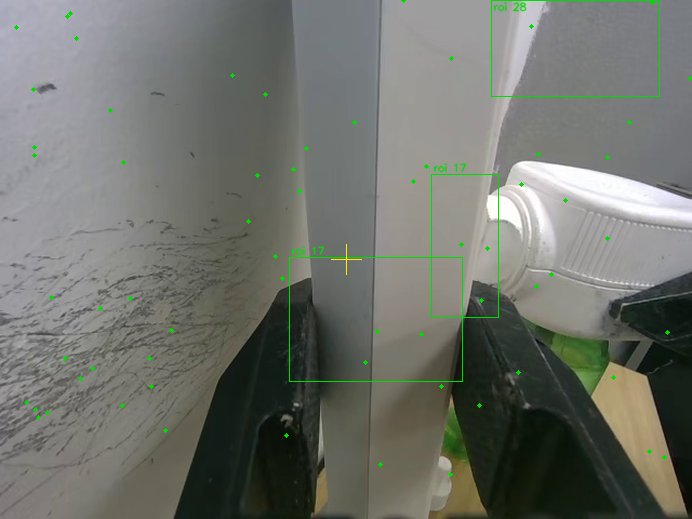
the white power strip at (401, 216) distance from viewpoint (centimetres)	6.5
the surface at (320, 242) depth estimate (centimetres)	7.1
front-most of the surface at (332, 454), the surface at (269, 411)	surface at (269, 411)
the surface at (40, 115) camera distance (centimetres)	7.6
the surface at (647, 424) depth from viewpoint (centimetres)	43.6
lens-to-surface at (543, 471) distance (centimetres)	6.1
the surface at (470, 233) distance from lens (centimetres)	6.8
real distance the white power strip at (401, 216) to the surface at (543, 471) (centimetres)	4.3
